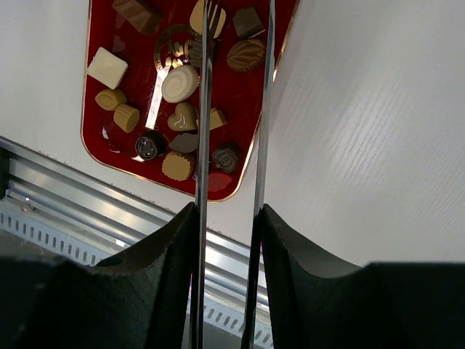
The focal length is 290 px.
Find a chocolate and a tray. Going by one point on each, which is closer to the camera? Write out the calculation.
Chocolate: at (248, 23), depth: about 21.5 cm
Tray: at (150, 56), depth: about 25.8 cm
Comparison: 21.5 < 25.8
Closer: chocolate
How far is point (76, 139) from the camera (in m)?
0.31
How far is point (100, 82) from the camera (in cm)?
26.5
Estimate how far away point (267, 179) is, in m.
0.28
